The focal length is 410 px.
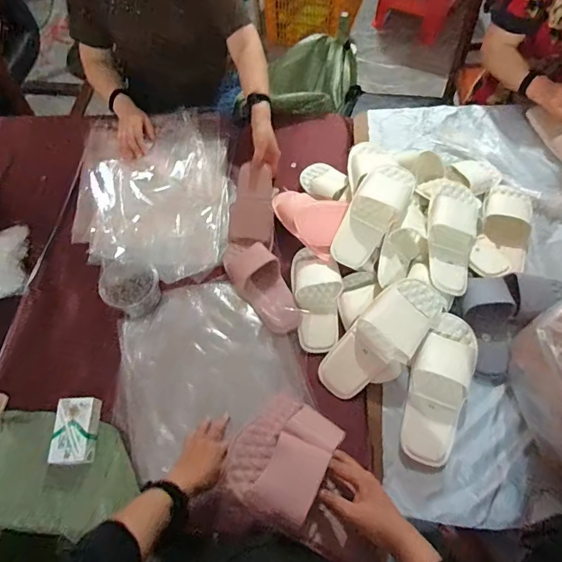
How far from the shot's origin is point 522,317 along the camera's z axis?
775 mm

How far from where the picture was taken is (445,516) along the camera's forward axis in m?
0.674

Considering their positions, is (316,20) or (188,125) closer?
(188,125)

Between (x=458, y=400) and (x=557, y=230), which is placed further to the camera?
(x=557, y=230)

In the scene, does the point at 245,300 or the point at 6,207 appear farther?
the point at 6,207

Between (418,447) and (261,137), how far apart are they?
2.324ft

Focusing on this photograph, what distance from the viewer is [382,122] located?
1.064m

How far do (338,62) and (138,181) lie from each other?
2.242ft

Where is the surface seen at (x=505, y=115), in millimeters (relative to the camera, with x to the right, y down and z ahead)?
(564, -415, 1041)

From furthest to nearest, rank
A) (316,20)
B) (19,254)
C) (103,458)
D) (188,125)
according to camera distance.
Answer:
(316,20) → (188,125) → (19,254) → (103,458)

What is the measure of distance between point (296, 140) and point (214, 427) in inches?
28.28

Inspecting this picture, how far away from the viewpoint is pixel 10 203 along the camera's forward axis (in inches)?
37.08

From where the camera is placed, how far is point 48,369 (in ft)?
2.622

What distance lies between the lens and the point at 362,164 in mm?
880

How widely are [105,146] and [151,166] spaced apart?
14.9 cm

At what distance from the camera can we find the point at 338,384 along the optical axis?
30.22 inches

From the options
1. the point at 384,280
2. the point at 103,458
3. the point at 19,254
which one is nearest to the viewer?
the point at 103,458

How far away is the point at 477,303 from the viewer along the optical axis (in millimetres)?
779

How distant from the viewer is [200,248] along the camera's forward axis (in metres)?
0.915

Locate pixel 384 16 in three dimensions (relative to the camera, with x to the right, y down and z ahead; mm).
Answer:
(530, -1355, 2128)

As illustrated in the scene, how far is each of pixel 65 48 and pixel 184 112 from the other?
4.977ft

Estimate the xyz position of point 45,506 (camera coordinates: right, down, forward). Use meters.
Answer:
(-0.395, 0.378, 0.695)

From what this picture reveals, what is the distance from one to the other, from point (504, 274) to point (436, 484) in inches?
16.30
